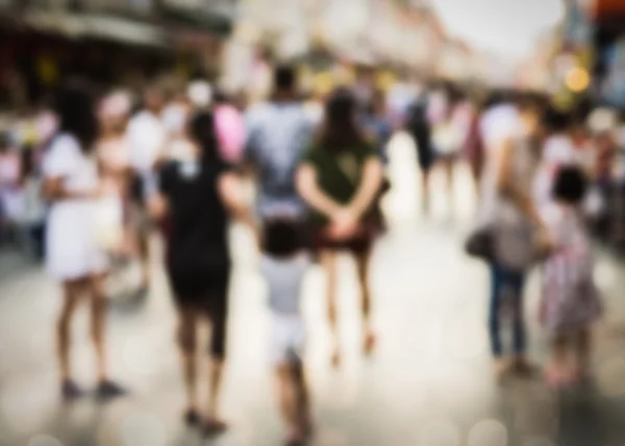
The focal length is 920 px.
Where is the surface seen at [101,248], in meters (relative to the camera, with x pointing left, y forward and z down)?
(1.30, 5.68, 0.16)

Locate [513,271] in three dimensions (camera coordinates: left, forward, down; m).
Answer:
(-1.33, 6.11, 0.32)

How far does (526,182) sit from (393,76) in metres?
57.8

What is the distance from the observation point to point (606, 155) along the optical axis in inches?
455

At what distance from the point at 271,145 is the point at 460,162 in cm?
1031

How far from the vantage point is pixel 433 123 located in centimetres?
1533

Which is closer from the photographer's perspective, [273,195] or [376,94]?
[273,195]

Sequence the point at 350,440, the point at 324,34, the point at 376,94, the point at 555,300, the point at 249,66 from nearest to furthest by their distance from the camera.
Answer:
the point at 350,440, the point at 555,300, the point at 376,94, the point at 249,66, the point at 324,34

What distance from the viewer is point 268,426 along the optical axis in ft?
17.2

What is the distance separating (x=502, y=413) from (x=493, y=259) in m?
1.12

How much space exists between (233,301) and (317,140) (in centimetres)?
265

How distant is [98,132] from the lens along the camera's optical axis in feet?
19.0

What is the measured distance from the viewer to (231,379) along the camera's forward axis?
624 centimetres

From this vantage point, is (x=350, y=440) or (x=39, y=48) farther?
(x=39, y=48)

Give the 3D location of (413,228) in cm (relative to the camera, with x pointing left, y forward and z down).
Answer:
(-146, 1335, 8)

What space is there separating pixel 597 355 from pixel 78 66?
56.6ft

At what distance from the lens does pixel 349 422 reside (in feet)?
17.3

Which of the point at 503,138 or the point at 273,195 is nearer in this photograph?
the point at 503,138

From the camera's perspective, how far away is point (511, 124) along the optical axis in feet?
20.7

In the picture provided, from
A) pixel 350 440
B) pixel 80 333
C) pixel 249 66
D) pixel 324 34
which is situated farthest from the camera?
pixel 324 34

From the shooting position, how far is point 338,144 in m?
6.35

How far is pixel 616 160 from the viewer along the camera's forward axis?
1145 cm

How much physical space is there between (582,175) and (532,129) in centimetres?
81
